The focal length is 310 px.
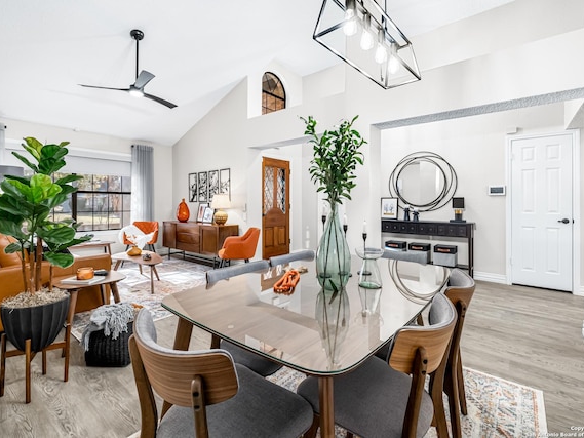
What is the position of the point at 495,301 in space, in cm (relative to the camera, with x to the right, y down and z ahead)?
(236, 96, 362)

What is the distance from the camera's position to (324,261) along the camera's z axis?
5.40ft

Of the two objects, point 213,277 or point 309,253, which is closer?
point 213,277

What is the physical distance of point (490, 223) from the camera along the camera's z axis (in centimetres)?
445

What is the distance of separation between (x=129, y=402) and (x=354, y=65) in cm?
249

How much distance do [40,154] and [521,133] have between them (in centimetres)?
521

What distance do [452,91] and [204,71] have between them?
3.65m

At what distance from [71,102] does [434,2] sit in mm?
5350

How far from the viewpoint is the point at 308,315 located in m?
1.22

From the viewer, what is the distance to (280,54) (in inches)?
218

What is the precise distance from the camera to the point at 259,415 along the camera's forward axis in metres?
1.01

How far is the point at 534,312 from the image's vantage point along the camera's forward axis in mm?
3253

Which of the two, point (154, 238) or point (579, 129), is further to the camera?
point (154, 238)

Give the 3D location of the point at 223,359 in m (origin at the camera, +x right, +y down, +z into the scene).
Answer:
(-0.17, 0.34, 0.73)

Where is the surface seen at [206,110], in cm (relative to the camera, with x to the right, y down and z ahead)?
(-170, -217, 607)

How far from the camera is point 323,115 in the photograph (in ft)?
14.4

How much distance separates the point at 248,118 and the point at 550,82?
13.4 feet

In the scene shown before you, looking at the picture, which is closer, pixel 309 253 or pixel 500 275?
pixel 309 253

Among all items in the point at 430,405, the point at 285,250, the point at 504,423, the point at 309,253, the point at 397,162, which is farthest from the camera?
the point at 285,250

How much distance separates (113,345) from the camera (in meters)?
2.10

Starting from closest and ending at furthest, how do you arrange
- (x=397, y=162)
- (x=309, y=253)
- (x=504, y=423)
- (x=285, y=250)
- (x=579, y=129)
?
(x=504, y=423)
(x=309, y=253)
(x=579, y=129)
(x=397, y=162)
(x=285, y=250)

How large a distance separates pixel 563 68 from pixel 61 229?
13.2 ft

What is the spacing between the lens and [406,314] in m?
1.24
